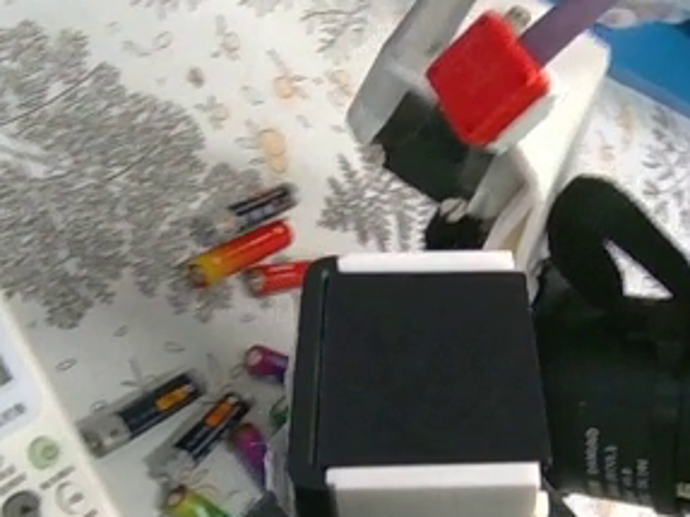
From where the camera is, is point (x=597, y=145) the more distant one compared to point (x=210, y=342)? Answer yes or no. Yes
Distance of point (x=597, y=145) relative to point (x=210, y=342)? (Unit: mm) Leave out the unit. 307
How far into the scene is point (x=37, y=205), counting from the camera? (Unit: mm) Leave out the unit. 283
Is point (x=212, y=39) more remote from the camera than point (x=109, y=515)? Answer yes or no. Yes
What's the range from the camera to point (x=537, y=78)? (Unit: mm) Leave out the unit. 174
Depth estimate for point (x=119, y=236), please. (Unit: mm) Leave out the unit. 300
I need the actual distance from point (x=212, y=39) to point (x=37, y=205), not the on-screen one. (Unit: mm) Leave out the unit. 96
